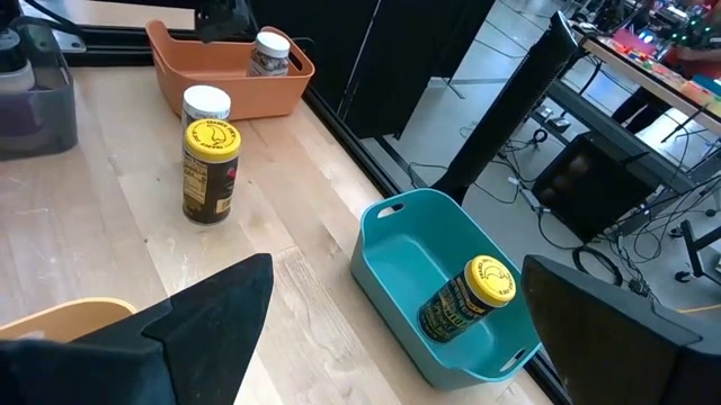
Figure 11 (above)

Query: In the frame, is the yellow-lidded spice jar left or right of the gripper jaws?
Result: left
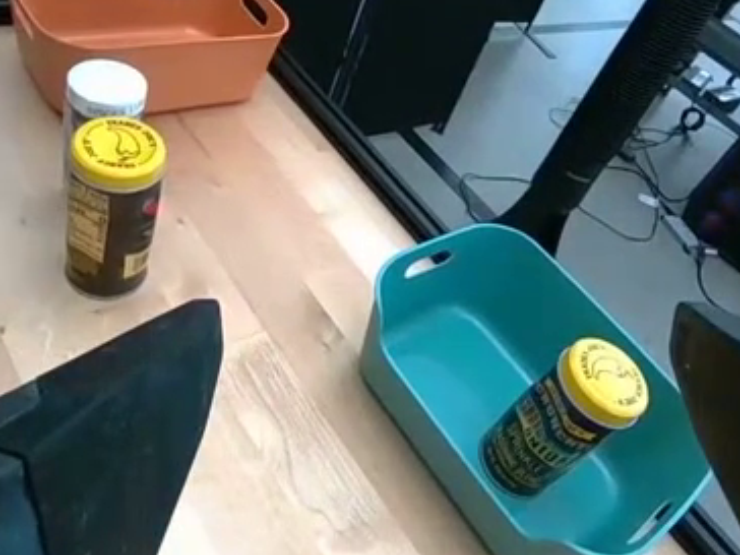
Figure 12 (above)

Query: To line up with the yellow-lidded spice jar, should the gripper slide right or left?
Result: right
